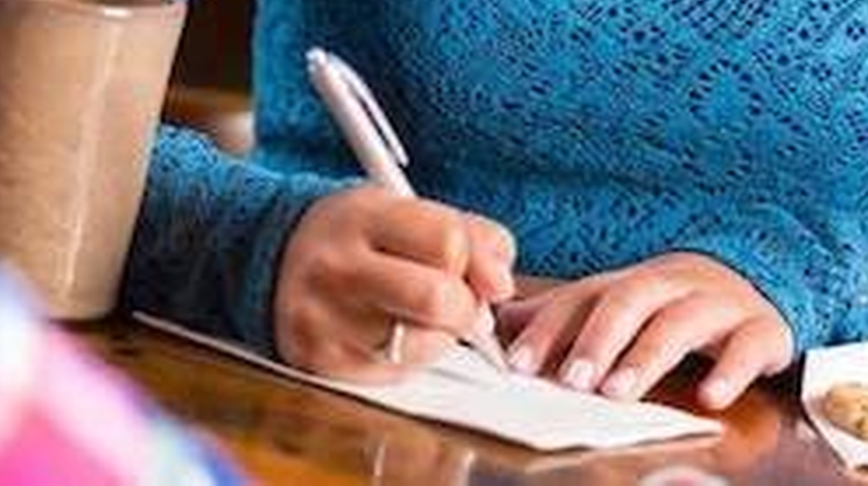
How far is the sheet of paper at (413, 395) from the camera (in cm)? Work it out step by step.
Opposite edges: (135, 315), (636, 446)
Physical span ≈ 17.1 cm
Span in pixels = √((636 − 135)² + (446 − 315)²) = 518 px
Focal length ≈ 10590 px
Distance from the camera = focal length × physical span / span in pixels = 10590 × 17.1 / 518 = 349.6 cm
